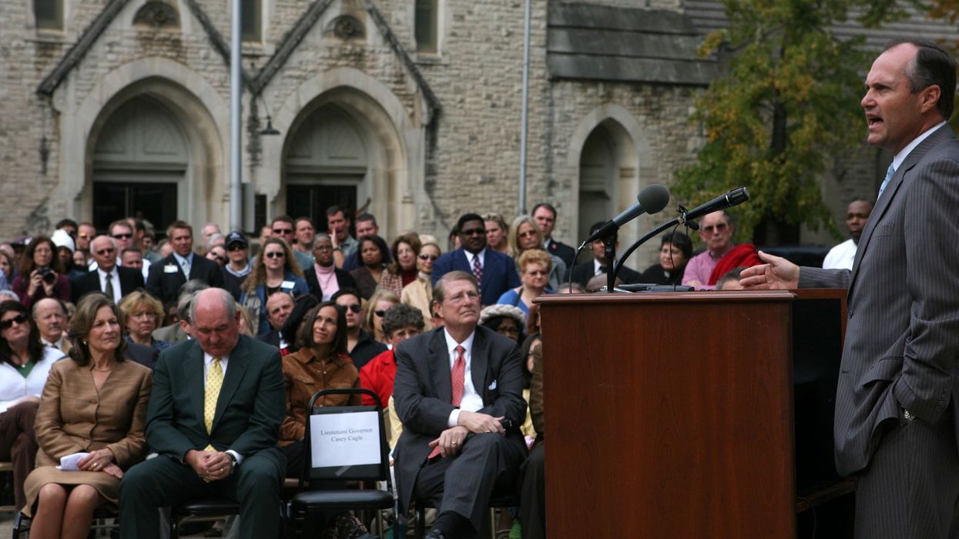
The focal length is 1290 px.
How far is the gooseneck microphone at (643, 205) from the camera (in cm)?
463.3
